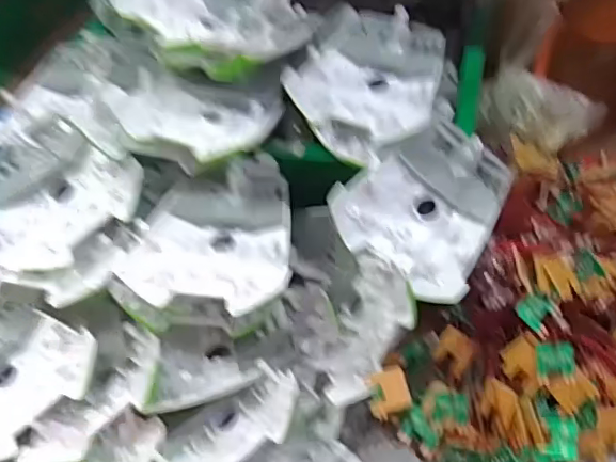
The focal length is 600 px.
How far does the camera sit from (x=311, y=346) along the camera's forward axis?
421mm

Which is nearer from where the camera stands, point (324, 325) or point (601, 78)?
point (324, 325)

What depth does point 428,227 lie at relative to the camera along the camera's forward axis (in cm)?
40.6

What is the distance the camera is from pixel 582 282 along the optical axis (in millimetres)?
380

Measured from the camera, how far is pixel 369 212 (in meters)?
0.411

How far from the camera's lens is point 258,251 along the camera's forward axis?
0.396 meters

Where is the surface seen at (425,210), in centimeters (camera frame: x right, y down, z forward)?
(8.3, -1.4, 41.3)

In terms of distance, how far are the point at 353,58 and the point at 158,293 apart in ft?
0.726

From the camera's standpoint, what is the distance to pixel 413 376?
1.430 feet

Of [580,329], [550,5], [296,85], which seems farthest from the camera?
[550,5]

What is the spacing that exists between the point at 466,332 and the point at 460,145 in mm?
130

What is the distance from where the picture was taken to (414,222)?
0.407m

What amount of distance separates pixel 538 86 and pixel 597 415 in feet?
0.904

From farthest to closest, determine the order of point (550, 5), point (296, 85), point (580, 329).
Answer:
point (550, 5) → point (296, 85) → point (580, 329)

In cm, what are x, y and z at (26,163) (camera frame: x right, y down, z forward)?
(-19.5, -4.7, 45.6)

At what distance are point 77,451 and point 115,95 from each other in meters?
0.224

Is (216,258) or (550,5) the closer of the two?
(216,258)

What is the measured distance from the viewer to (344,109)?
16.89 inches

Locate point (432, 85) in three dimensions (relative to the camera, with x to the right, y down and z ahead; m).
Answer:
(0.088, -0.100, 0.413)

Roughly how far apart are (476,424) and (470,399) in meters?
0.017

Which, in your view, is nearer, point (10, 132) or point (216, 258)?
point (216, 258)

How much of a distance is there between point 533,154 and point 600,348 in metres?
0.174

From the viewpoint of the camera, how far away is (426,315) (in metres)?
0.423
